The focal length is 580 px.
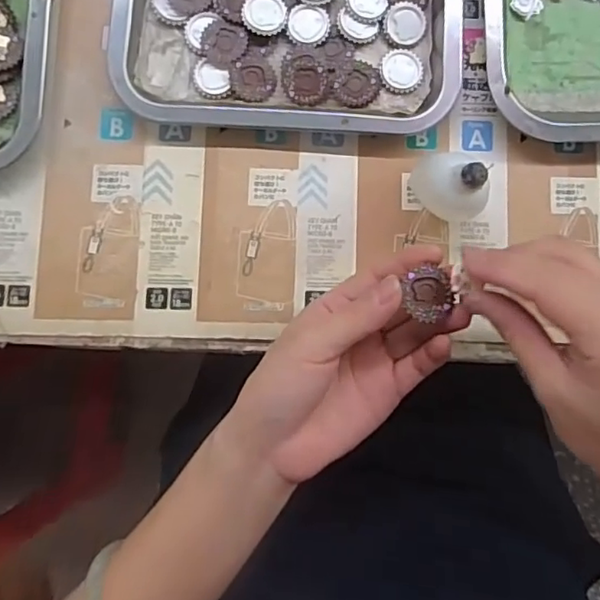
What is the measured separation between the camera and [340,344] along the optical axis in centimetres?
28.5

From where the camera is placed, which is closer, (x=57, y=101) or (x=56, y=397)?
(x=57, y=101)

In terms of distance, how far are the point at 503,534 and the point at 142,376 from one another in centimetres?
71.5

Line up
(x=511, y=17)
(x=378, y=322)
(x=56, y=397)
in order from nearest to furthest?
1. (x=378, y=322)
2. (x=511, y=17)
3. (x=56, y=397)

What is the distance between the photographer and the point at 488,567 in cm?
51.2

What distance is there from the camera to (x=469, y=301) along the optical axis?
0.269m

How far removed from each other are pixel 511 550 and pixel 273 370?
0.319 m

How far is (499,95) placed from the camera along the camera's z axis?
1.061ft

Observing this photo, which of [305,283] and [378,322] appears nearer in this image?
[378,322]

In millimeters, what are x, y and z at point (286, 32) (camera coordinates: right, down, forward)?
(-9, -167, 339)

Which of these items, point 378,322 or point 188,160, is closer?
point 378,322

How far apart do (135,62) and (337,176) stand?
14.2 centimetres

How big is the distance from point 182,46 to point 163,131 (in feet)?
0.180

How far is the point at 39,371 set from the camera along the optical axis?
3.165 feet

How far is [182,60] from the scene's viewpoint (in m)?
0.348

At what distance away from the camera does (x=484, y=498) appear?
52.1cm

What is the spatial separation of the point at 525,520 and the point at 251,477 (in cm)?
29.7

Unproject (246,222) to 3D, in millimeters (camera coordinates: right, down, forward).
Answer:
(-32, -50, 360)

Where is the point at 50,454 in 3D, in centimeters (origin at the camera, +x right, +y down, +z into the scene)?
(-37.7, 22.2, 100.7)

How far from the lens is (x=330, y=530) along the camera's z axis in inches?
22.53

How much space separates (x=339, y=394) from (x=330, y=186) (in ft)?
0.410

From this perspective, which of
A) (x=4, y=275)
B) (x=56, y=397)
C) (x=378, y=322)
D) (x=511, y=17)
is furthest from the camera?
(x=56, y=397)

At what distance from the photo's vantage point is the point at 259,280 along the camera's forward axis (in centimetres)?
36.3
